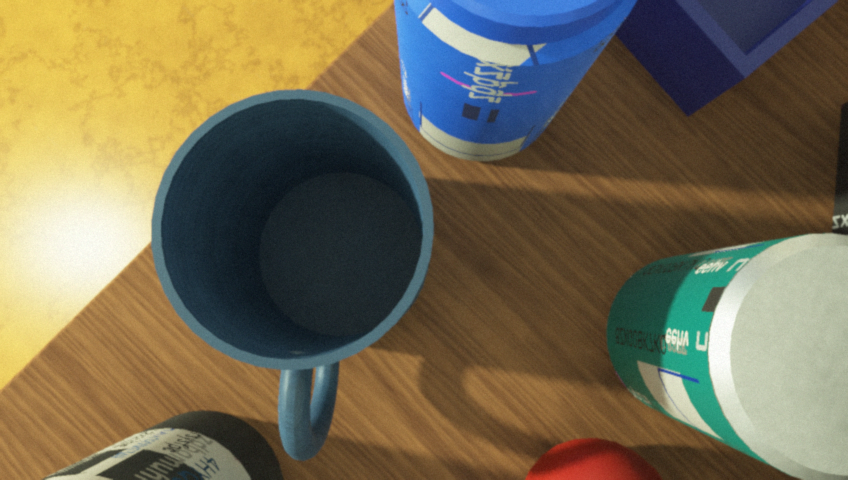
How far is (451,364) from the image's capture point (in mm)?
285

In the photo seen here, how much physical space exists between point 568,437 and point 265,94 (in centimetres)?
20.3

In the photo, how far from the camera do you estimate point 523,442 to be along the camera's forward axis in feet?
0.924

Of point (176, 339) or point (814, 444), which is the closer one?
point (814, 444)

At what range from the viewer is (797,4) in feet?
0.980

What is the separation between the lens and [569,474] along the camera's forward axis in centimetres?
23.6

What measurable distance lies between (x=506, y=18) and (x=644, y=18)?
0.150 m

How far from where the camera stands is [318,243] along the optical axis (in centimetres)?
28.6

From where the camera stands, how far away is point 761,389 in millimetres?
176

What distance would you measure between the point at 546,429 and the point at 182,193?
19.1 centimetres

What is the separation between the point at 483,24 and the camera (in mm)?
156

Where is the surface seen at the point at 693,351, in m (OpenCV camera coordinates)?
(0.085, 0.035, 0.191)

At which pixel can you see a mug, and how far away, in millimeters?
(293,242), 286 millimeters

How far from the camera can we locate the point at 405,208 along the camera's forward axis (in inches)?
11.33

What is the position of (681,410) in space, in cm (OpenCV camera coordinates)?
(9.2, 6.1, 21.8)

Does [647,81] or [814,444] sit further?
[647,81]

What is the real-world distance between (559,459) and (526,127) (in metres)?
0.133

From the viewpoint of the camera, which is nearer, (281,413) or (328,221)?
(281,413)
